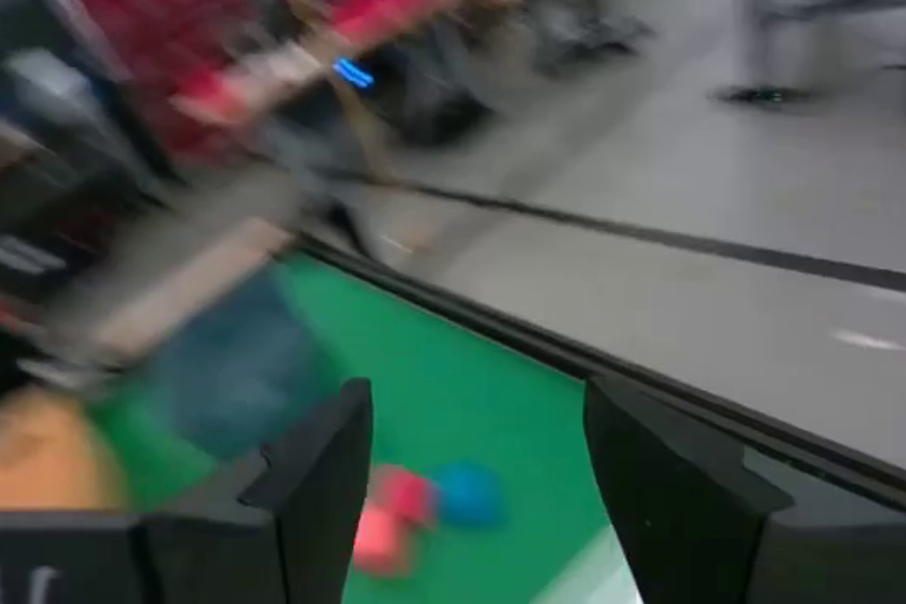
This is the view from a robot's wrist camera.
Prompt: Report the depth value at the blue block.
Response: 36.3 centimetres

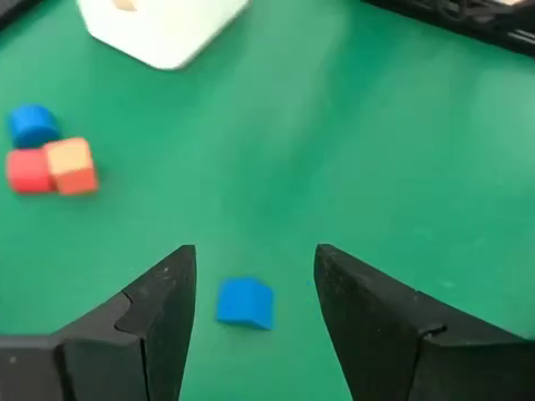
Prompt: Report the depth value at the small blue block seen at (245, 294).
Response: 24.3 centimetres

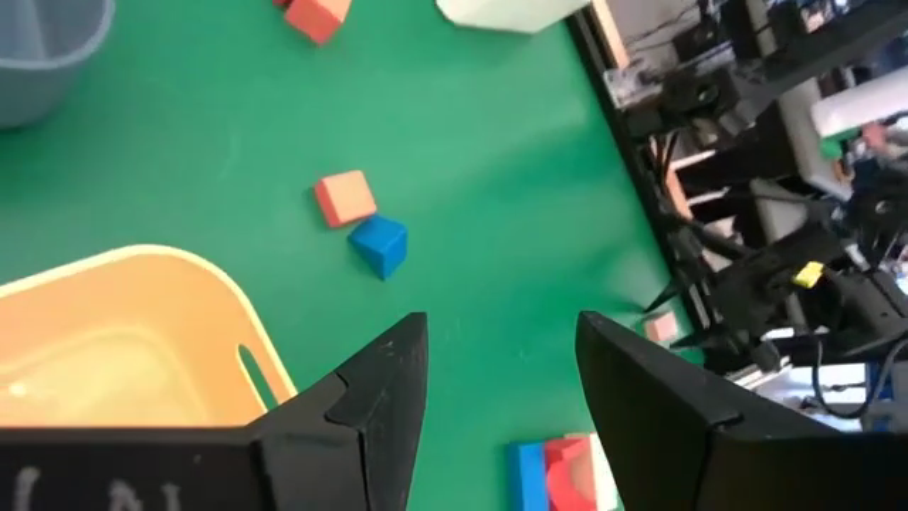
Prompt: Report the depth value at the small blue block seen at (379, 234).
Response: 30.7 centimetres

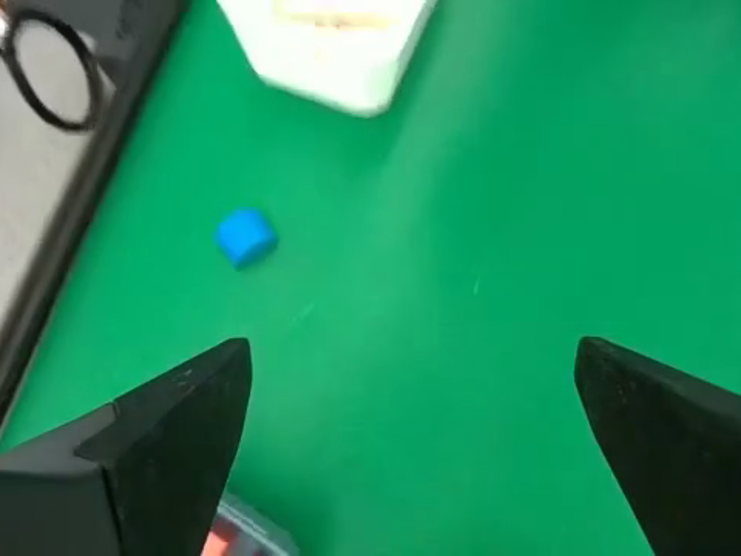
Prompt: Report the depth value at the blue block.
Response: 34.9 centimetres

